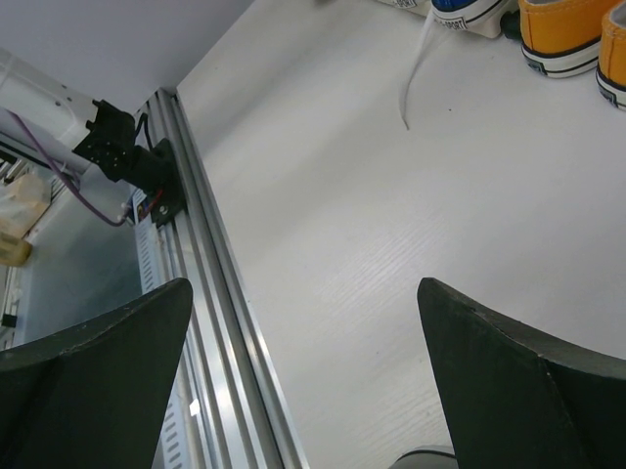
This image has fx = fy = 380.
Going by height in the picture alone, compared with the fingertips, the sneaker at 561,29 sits higher.
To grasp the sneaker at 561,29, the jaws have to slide right.
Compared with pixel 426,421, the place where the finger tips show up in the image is higher.
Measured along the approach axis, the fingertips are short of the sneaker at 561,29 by 22.3 centimeters.
